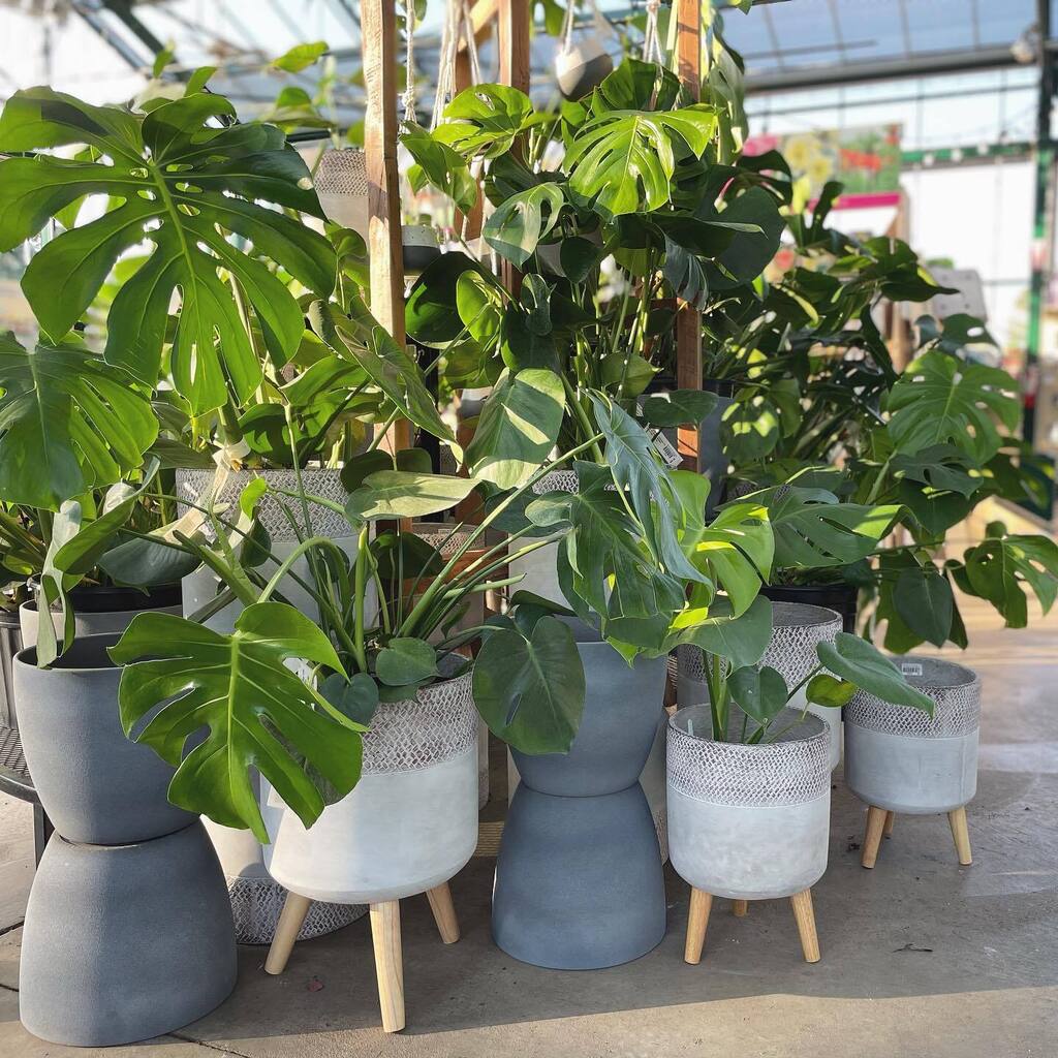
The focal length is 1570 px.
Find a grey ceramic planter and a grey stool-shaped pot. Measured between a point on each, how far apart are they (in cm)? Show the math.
Grey ceramic planter: at (587, 832), depth ≈ 255.2 cm
Grey stool-shaped pot: at (114, 870), depth ≈ 234.4 cm
Gap across the image ≈ 71.8 cm
Depth gap = 255.2 - 234.4 = 20.8 cm
Total distance = sqrt(gap across the image^2 + depth gap^2) = sqrt(71.8^2 + 20.8^2) = 74.8 cm
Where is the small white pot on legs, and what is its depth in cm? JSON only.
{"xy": [748, 818], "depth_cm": 246.7}
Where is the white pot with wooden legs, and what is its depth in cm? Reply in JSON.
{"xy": [385, 832], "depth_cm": 234.0}
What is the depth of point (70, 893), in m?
2.339
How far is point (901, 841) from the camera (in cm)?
309.5
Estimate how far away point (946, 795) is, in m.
2.843
